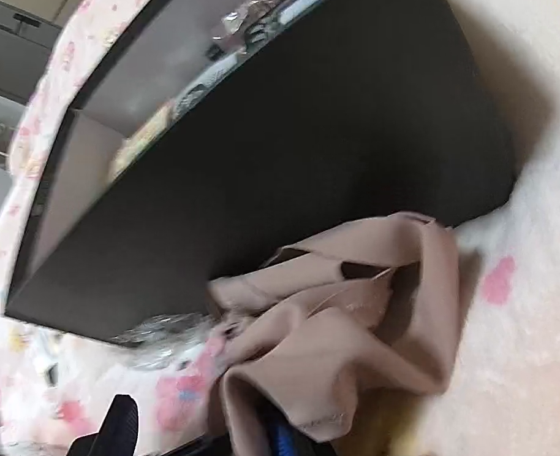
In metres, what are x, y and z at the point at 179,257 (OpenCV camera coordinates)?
(-0.046, 0.013, 0.165)

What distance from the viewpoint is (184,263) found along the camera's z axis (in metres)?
0.17

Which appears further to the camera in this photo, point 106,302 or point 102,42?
point 102,42

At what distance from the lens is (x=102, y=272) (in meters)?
0.17

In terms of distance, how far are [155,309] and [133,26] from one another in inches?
9.45

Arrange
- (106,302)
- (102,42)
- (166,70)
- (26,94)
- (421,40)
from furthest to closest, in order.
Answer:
(26,94), (102,42), (166,70), (106,302), (421,40)

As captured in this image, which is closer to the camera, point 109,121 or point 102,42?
point 109,121

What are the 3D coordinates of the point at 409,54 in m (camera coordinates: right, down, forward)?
(0.037, -0.048, 0.090)

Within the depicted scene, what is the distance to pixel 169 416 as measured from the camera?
0.19m

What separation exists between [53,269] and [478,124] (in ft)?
0.65

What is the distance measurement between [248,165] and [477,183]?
0.09 meters

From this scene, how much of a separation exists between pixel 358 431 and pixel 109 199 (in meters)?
0.13

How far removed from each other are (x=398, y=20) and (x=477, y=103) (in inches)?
1.53

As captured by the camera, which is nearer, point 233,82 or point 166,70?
point 233,82

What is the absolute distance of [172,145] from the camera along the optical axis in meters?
0.11

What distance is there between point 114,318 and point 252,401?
0.16 metres

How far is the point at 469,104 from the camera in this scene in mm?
102

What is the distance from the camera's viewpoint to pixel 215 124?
10.7cm

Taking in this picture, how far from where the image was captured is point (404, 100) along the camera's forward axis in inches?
4.05

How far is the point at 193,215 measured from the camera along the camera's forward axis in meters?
0.14

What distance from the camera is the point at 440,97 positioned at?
0.10m

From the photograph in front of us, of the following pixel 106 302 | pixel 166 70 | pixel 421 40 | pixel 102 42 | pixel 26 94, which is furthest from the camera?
pixel 26 94

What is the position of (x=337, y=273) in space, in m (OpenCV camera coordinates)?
(0.018, 0.014, 0.116)
